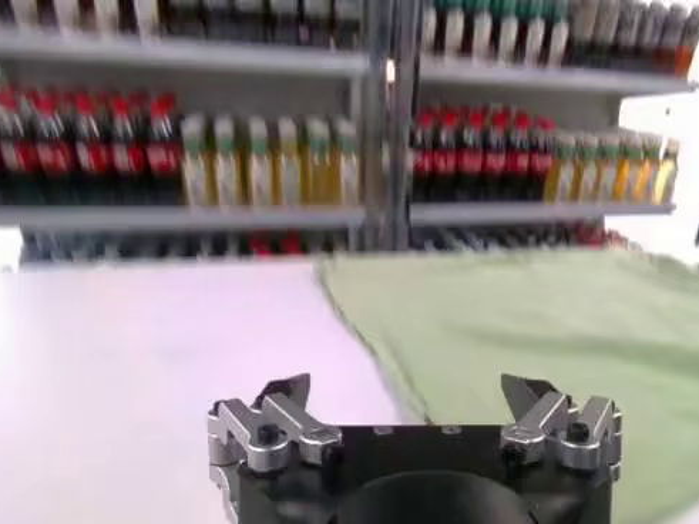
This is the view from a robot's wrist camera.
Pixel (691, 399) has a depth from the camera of 34 cm.
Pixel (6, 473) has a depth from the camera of 26 cm.
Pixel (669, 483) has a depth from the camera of 26 cm.
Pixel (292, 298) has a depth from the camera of 44 cm.
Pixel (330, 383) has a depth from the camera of 34 cm.
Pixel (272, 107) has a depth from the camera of 108 cm.
